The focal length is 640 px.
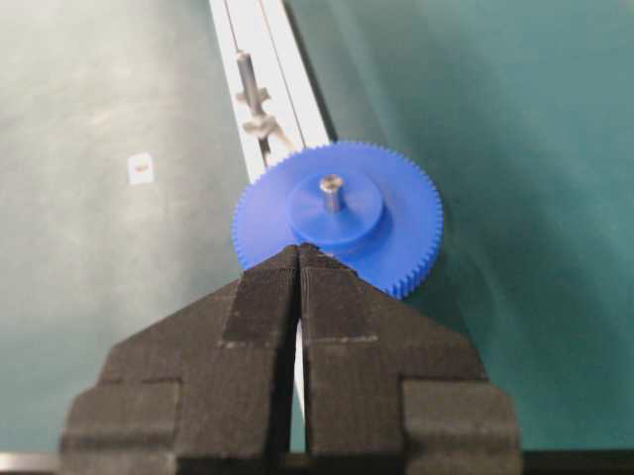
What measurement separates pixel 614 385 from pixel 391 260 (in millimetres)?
134

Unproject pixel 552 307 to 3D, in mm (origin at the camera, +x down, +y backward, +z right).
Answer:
(35, -369, 137)

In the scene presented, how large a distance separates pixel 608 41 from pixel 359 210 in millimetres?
287

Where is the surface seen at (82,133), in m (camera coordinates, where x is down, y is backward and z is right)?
(-0.090, -0.509, -0.182)

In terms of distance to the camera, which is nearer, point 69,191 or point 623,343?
point 623,343

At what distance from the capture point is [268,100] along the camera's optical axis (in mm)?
465

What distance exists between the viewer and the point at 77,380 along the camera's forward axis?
0.379m

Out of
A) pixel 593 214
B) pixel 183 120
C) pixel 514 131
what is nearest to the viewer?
pixel 593 214

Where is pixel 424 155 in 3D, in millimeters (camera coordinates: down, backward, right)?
(-64, -450, 78)

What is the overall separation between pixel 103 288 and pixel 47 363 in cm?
5.8

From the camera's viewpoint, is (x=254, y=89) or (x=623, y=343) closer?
(x=623, y=343)

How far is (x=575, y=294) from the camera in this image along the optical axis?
1.221 feet

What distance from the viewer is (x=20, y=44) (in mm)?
593

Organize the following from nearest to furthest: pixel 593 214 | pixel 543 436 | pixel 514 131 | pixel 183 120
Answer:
pixel 543 436, pixel 593 214, pixel 514 131, pixel 183 120

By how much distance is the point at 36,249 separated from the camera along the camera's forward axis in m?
0.443

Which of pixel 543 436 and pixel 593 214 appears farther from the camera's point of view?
pixel 593 214

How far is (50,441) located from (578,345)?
29.7 cm

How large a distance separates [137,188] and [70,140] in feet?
0.281

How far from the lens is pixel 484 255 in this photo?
0.395 meters

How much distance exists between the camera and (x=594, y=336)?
1.166ft

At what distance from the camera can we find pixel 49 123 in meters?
0.522

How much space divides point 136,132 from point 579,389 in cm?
36.2

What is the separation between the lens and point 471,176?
0.434 metres
